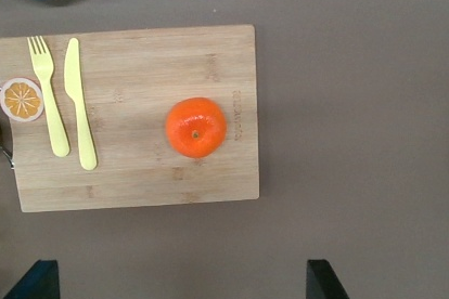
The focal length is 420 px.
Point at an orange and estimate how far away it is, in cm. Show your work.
Position in the image: (196, 121)
Opposite edges: (169, 140), (223, 113)
Apparent size = √((223 − 169)² + (140 − 113)²) = 60 px
Actual size ≈ 7.2 cm
Depth = focal length × actual size ÷ apparent size = 420 × 7.2 ÷ 60 = 50.4 cm
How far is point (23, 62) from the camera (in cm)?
52.8
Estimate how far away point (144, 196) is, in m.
0.578
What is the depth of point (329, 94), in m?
0.567
